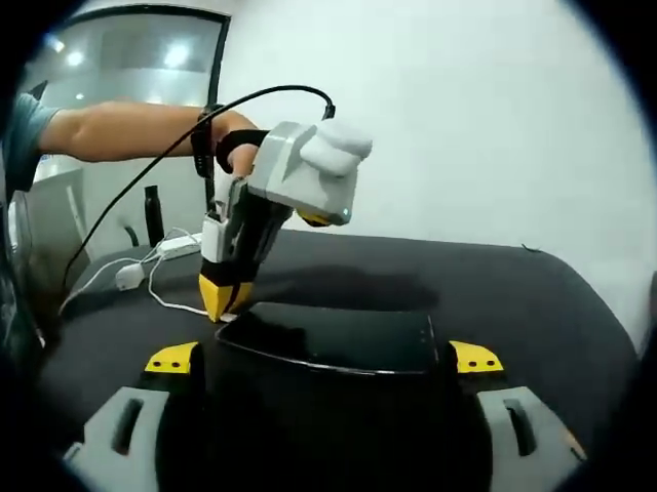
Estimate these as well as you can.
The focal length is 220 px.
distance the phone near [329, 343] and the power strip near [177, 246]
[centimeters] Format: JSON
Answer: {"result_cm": 45.7}
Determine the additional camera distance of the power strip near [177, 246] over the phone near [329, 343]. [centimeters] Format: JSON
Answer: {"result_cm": 27.9}
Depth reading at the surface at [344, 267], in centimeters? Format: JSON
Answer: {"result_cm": 32.1}
